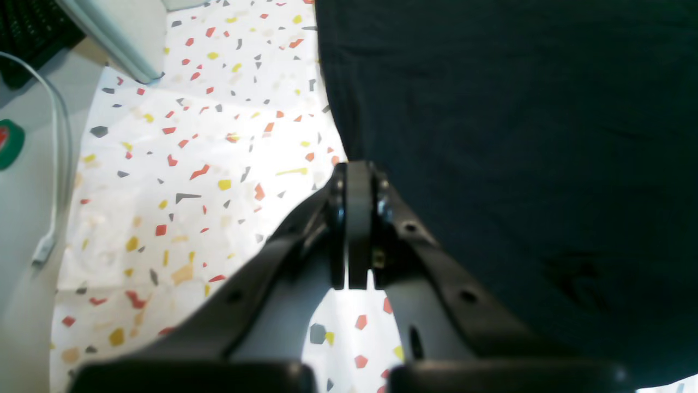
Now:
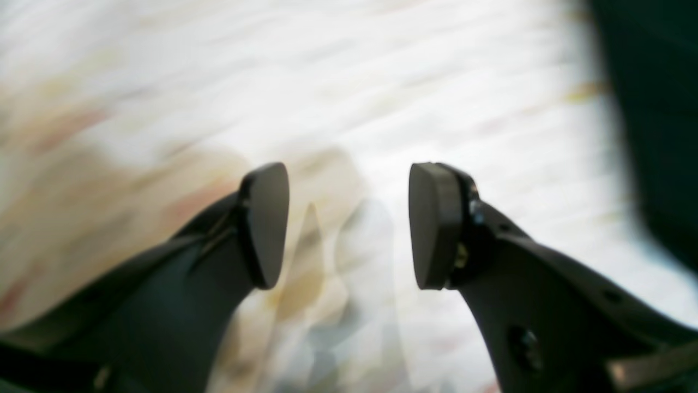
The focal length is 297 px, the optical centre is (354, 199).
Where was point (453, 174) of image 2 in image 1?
on the gripper
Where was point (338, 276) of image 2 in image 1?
out of view
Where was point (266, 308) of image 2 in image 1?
out of view
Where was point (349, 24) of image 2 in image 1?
hidden
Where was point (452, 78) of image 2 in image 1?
[326, 302]
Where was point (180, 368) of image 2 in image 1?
on the gripper
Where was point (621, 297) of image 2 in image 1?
on the gripper
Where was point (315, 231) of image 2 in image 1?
out of view
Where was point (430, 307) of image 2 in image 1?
out of view
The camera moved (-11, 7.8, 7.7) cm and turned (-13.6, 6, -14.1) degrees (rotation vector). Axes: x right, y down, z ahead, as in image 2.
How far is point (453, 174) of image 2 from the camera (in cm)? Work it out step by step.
Same point in image 1: it moves with the camera, so can't triangulate
Estimated depth: about 8.4 cm
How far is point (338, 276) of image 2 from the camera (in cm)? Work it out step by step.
Same point in image 1: out of view, so can't triangulate
Estimated depth: about 14.3 cm
